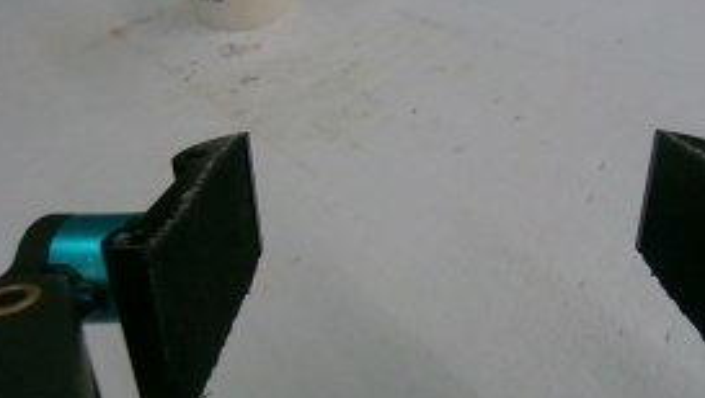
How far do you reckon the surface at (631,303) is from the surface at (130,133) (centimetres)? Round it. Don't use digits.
twenty-one centimetres
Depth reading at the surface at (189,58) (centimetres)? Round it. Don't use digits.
twenty-nine centimetres
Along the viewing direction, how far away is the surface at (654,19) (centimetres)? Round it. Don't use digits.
twenty-nine centimetres
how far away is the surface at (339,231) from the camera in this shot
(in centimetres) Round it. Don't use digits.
twenty centimetres
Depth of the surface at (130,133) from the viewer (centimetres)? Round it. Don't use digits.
twenty-five centimetres
